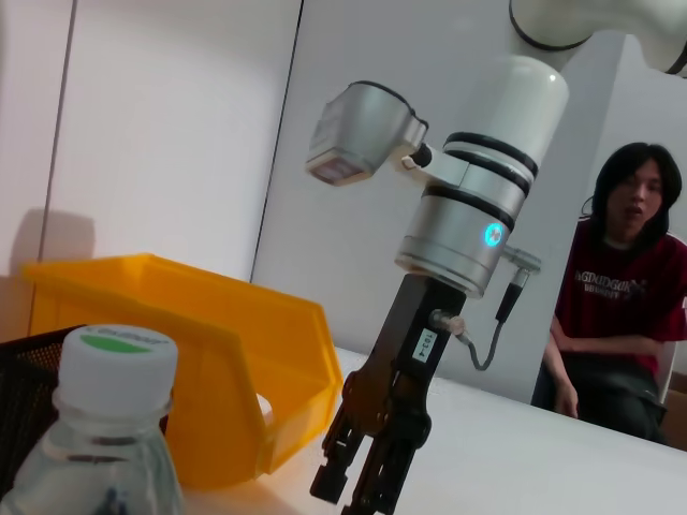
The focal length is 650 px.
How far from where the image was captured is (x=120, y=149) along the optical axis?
582 millimetres

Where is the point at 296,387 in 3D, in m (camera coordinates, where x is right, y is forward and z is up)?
(-0.033, 0.538, -0.105)

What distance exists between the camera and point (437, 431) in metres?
0.63

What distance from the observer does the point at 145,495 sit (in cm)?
19.7

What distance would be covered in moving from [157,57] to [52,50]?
4.86 inches

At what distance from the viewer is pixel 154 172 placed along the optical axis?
634mm

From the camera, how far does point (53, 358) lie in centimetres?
39.1

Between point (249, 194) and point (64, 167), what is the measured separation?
319 mm

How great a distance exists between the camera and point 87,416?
0.18 meters

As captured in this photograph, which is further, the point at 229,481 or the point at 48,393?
the point at 229,481

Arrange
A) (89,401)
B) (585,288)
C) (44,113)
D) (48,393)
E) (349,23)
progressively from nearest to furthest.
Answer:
1. (89,401)
2. (48,393)
3. (44,113)
4. (349,23)
5. (585,288)

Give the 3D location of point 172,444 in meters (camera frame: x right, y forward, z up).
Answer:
(-0.112, 0.449, -0.126)

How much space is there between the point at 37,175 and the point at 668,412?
7.417ft

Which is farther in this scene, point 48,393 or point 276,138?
point 276,138

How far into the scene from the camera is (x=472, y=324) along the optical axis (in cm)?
80.4

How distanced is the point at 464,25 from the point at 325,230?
29.9 centimetres

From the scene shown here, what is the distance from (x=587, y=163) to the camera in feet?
2.47

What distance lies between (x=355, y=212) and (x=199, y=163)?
0.22 metres

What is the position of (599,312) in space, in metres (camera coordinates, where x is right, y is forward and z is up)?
(0.696, 1.746, -0.139)

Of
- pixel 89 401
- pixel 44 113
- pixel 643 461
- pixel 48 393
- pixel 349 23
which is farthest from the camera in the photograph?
pixel 349 23

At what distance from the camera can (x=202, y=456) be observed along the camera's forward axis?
44.1cm

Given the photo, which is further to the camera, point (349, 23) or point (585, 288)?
point (585, 288)

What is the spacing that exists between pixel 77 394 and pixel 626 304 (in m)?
1.74
